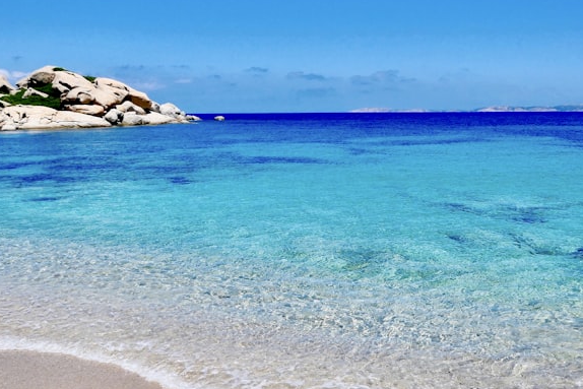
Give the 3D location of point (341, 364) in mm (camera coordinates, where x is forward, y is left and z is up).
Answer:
(6148, -534, -1792)

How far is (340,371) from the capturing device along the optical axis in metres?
5.99

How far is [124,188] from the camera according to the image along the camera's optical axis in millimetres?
19959

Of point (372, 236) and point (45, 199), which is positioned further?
point (45, 199)

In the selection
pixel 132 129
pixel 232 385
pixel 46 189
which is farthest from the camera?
pixel 132 129

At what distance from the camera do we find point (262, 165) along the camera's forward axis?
96.5ft

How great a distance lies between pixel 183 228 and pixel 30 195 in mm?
7888

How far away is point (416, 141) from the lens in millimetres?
50778

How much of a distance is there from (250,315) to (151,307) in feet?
4.65

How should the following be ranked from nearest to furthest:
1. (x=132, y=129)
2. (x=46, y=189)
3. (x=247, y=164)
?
1. (x=46, y=189)
2. (x=247, y=164)
3. (x=132, y=129)

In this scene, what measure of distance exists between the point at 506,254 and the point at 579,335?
12.6 feet

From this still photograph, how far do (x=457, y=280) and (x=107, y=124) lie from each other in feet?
216

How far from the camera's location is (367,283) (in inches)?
349

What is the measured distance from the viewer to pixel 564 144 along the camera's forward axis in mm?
44719

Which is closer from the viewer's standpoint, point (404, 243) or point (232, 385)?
point (232, 385)

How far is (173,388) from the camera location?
5.66 meters

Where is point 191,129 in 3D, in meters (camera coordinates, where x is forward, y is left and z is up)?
(71.83, 12.68, 8.27)

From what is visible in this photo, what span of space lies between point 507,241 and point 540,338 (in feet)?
16.9

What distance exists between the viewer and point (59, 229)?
43.0 feet

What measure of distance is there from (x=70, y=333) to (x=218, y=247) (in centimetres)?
453

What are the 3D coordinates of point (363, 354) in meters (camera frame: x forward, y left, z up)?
(6.36, -0.79, -1.76)

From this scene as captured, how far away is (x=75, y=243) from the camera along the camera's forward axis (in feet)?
38.3

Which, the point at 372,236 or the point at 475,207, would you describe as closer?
the point at 372,236
